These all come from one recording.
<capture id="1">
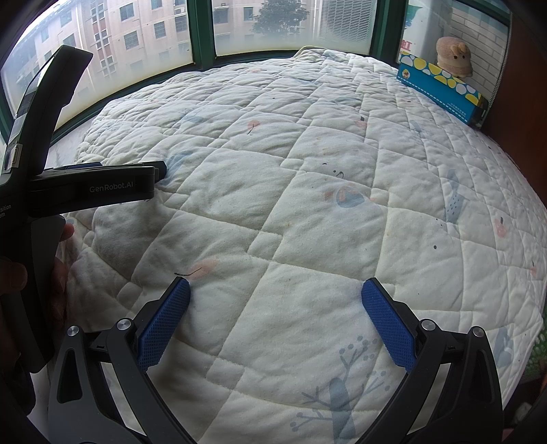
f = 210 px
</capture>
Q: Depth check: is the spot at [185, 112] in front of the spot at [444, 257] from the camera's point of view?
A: no
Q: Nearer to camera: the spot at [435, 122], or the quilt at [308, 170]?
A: the quilt at [308, 170]
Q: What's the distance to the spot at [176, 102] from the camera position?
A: 0.259 m
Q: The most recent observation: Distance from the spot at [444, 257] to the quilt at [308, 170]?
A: 0.127 m
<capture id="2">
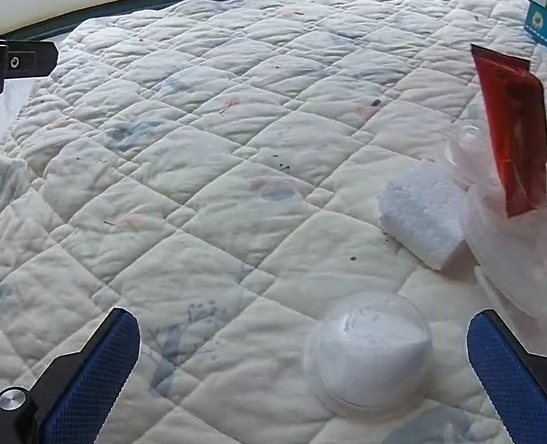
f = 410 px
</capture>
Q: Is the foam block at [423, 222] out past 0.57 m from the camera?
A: no
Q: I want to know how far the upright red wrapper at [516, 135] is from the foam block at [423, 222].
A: 0.083 m
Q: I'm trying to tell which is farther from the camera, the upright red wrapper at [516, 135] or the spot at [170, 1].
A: the spot at [170, 1]
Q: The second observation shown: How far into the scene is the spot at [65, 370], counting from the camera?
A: 0.082 m
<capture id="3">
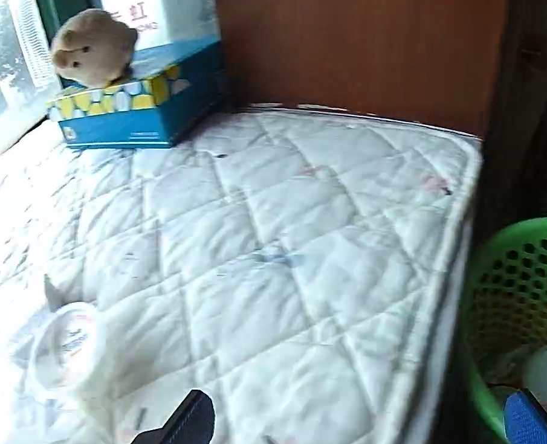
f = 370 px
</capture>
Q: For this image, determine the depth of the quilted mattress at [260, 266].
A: 0.255 m
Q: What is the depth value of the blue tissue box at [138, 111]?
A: 0.377 m
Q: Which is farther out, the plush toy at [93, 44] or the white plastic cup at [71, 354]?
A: the plush toy
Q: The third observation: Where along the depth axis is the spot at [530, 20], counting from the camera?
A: 0.434 m
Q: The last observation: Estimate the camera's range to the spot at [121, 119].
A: 0.397 m
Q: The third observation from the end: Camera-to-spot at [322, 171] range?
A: 0.162 m
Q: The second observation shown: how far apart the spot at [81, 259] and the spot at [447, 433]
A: 0.246 m
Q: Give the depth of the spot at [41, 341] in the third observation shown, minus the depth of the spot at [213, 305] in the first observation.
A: 0.113 m
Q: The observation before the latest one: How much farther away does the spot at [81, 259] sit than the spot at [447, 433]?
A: 0.090 m
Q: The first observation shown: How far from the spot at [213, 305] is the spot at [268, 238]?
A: 0.051 m
